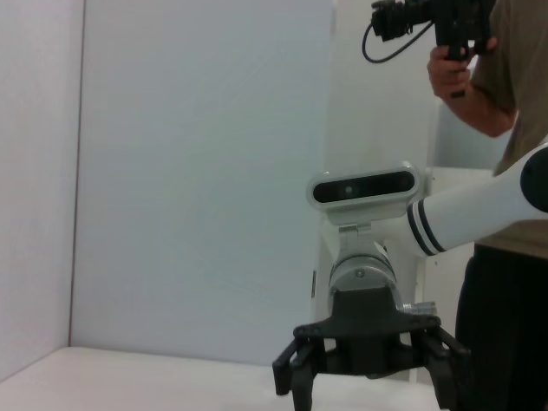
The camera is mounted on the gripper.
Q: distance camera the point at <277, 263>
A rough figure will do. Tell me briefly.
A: I'd estimate 81 cm.
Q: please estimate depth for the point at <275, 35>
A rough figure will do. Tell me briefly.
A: Roughly 77 cm.
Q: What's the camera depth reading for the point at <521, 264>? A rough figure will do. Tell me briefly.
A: About 88 cm.
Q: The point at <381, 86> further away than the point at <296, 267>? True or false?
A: true
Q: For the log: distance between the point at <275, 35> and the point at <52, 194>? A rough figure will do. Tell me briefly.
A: roughly 39 cm
